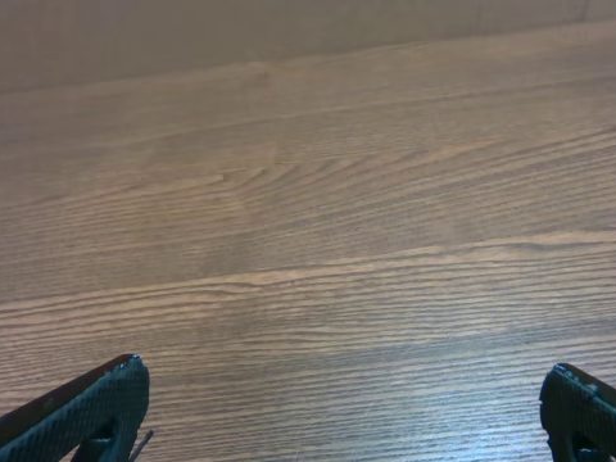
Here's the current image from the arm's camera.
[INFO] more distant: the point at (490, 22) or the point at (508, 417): point at (490, 22)
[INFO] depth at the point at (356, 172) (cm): 36.0
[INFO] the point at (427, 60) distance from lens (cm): 49.9
